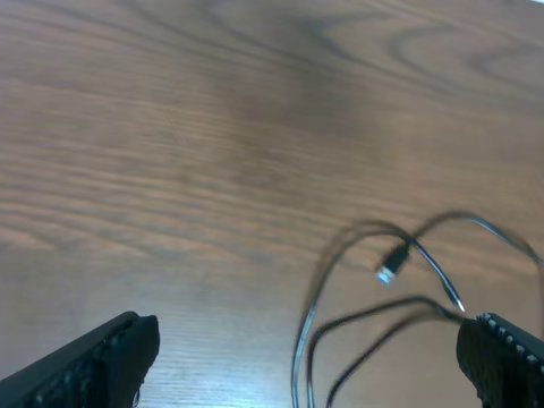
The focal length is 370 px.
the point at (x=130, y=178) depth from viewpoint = 13 in.
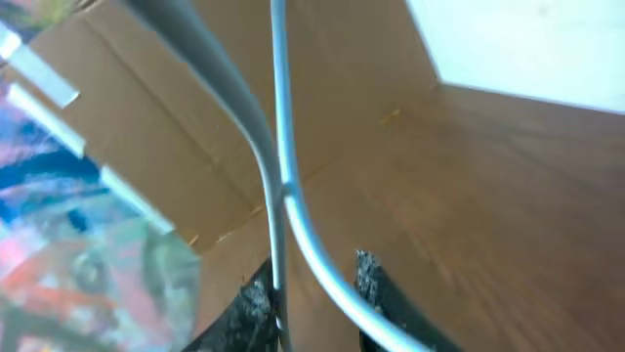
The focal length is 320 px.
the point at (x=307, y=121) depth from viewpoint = 32 in.
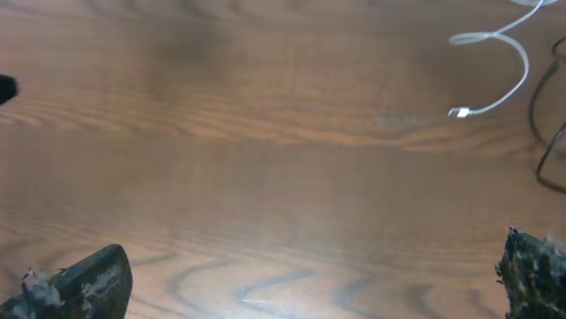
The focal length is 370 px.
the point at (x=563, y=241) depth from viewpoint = 18 in.
